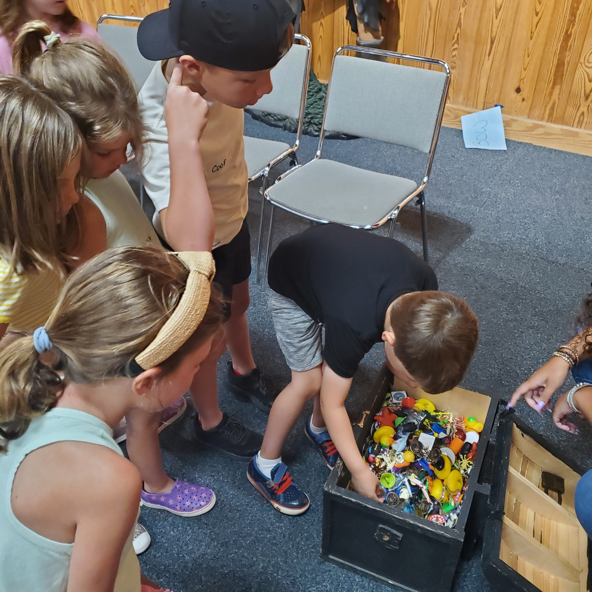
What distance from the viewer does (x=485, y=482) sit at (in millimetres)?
1387

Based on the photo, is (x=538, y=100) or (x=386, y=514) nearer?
(x=386, y=514)

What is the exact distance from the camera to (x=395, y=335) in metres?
0.94

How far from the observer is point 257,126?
3193 millimetres

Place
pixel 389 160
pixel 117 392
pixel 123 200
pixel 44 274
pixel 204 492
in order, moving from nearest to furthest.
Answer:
pixel 117 392 → pixel 44 274 → pixel 123 200 → pixel 204 492 → pixel 389 160

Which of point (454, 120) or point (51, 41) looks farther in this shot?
point (454, 120)

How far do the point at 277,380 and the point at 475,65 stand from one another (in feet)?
7.72

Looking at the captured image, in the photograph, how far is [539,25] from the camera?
9.06 ft

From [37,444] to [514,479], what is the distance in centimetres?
98

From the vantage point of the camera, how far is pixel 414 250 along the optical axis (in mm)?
2213

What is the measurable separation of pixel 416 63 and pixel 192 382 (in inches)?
108

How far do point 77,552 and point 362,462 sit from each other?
59 centimetres

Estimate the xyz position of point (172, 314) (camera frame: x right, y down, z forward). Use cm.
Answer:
(-16, 2, 68)

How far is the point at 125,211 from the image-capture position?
102cm

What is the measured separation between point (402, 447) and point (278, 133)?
2294mm

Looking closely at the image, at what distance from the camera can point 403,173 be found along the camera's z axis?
2760mm

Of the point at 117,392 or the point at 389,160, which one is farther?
the point at 389,160

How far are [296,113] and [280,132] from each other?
115cm

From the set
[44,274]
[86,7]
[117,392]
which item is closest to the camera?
[117,392]

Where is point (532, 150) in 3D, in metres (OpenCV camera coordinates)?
(1.33, -0.82, 2.96)

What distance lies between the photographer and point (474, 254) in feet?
7.25

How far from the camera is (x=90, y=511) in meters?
0.64

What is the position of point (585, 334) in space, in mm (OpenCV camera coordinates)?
(671, 90, 1217)
